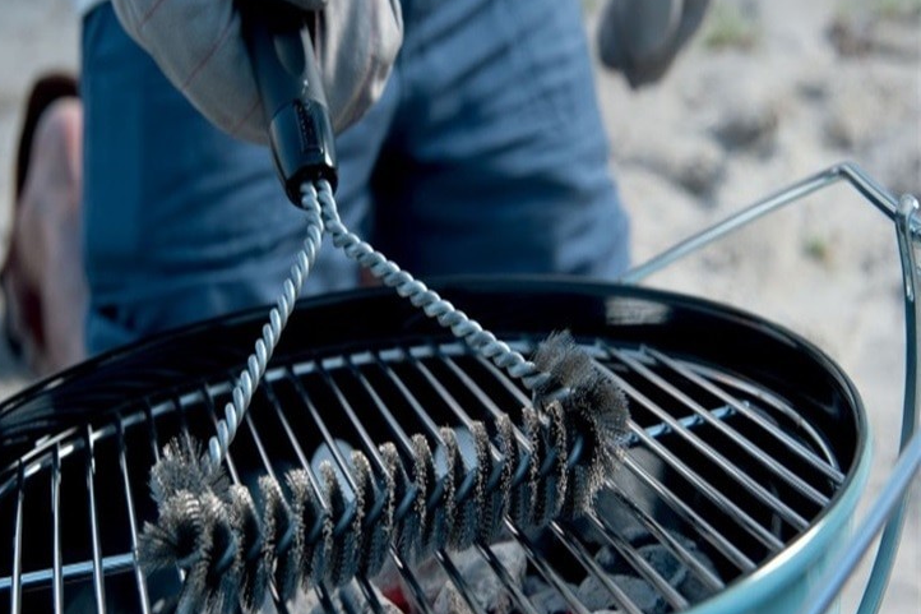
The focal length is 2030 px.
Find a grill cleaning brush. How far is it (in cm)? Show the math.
Position in the image: (383, 480)
Edge pixels: (301, 21), (378, 567)
Apparent size = sqrt((378 - 301)^2 + (567 - 21)^2) = 551 px
Real size ≈ 22.4 cm
Distance = focal length * real size / apparent size = 2030 * 22.4 / 551 = 82.5 cm
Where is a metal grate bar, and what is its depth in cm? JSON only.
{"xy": [139, 573], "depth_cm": 82.6}
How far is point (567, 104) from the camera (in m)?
1.27
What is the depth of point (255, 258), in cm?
117.1
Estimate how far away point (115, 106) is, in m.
1.18
